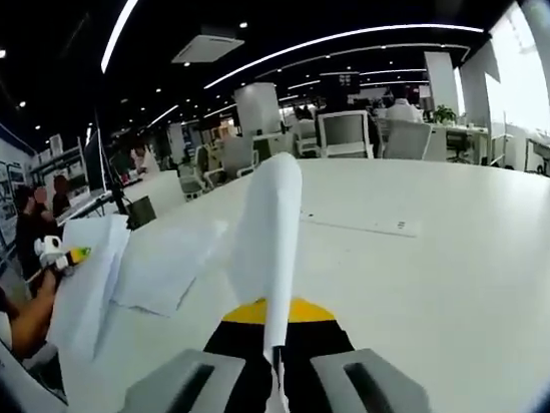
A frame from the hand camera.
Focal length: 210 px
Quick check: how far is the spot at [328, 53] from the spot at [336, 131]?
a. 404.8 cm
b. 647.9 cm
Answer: a. 404.8 cm
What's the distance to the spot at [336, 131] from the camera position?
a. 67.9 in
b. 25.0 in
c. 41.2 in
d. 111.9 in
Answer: a. 67.9 in
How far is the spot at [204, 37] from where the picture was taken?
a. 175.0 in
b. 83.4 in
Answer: b. 83.4 in
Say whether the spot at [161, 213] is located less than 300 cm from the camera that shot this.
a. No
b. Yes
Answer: b. Yes
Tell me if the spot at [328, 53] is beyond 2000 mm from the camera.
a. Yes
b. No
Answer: a. Yes
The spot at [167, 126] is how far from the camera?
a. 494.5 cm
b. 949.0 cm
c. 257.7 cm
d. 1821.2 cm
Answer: a. 494.5 cm
